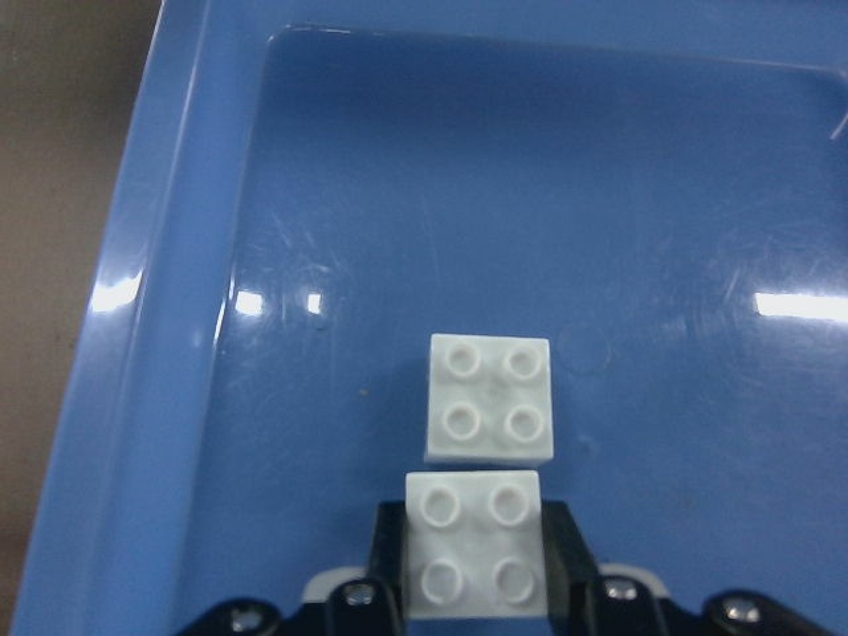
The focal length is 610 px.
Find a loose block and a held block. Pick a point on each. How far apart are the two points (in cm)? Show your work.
Loose block: pixel (489, 399), depth ~ 15.6 cm
Held block: pixel (472, 543), depth ~ 13.8 cm
Gap in the image plane ~ 3.1 cm
Depth gap = 15.6 - 13.8 = 1.8 cm
Straight-line distance = sqrt(gap in the image plane**2 + depth gap**2) = sqrt(3.1**2 + 1.8**2) = 3.6 cm
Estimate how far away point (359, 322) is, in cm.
18.2
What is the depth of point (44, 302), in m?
0.180
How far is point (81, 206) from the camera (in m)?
0.191
